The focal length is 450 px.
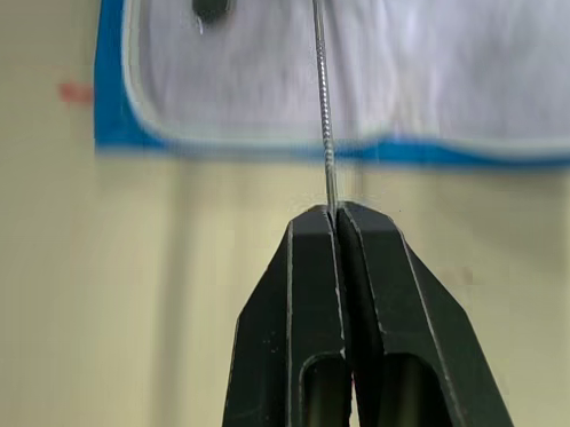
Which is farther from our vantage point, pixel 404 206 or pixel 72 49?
pixel 404 206

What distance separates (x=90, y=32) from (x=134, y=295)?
0.247ft

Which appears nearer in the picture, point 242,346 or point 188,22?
point 242,346

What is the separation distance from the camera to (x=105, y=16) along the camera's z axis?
12.3cm

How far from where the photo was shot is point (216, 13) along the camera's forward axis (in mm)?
128

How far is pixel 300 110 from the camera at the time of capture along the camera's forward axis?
13.5cm

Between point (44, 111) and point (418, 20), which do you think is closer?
point (44, 111)

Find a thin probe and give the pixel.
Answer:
[323, 89]

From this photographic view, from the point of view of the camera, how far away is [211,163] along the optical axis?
0.129 metres

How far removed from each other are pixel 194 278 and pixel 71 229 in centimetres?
3.6

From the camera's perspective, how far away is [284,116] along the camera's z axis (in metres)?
0.133

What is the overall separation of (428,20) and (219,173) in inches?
3.35

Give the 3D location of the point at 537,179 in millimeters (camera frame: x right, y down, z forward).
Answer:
(89, -12, 156)

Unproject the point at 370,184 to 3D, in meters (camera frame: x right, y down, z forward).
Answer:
(0.027, -0.009, 0.141)

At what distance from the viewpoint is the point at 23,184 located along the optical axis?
0.120 meters

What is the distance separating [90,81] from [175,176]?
0.115 feet

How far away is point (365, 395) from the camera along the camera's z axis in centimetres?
6.3

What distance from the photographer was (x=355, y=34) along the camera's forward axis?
13.9cm
